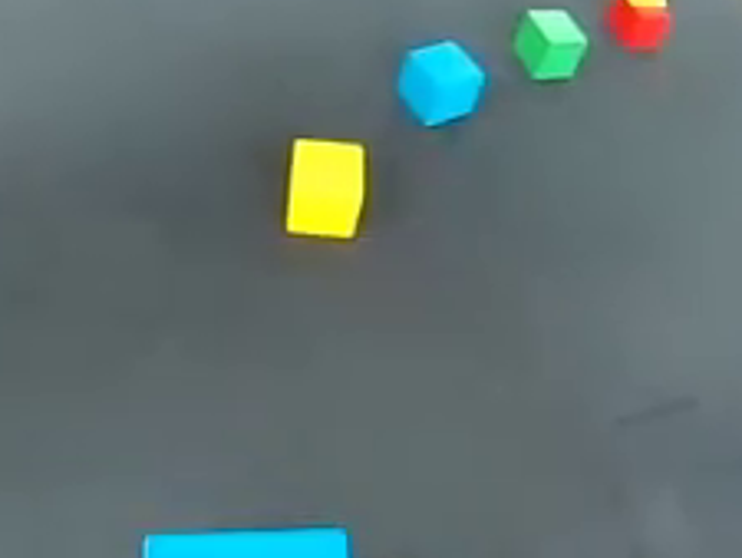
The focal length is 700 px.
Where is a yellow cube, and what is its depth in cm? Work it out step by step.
Position in the image: (324, 163)
Edge pixels: (326, 143), (326, 236)
Apparent span = 236 − 143 = 93 px
True span ≈ 4.1 cm
Depth = focal length × true span / apparent span = 700 × 4.1 / 93 = 30.9 cm
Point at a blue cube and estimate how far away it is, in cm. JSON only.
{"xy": [440, 77], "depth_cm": 32.4}
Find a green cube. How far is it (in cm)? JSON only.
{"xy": [552, 44], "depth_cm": 34.7}
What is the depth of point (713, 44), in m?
0.414
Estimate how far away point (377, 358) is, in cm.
29.0
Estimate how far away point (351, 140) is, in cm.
33.8
